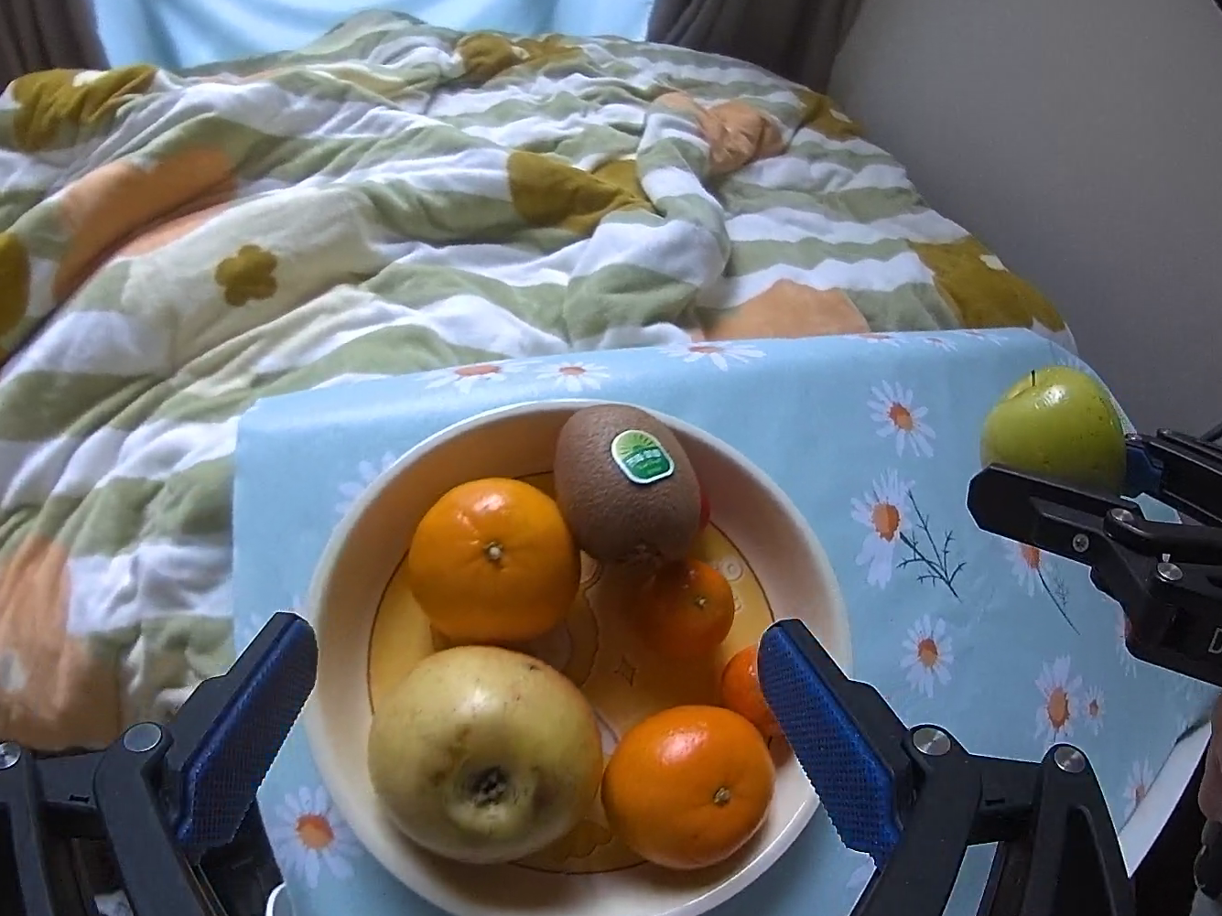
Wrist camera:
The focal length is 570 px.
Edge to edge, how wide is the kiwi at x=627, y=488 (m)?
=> 0.048
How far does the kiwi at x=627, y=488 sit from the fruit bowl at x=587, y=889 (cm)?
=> 14.2
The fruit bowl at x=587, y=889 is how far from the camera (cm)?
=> 15.4
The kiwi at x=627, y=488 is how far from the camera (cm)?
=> 17.6
